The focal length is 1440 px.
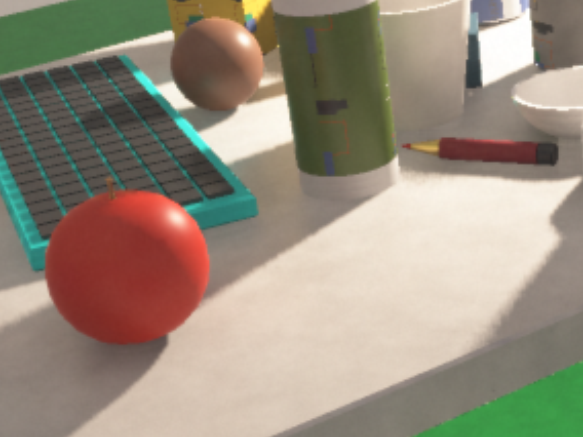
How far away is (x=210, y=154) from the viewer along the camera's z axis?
2.980 ft

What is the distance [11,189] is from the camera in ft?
2.953

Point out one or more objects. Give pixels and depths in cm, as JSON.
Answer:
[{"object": "cup", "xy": [425, 48], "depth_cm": 91.0}, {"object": "bottle", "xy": [331, 44], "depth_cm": 80.9}, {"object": "marker", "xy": [489, 150], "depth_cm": 86.0}]

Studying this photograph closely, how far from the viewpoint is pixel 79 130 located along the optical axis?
981 mm

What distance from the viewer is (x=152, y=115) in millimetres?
988

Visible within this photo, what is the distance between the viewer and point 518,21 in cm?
114.2

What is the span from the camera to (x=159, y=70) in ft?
3.771

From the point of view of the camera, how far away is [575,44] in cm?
98.2
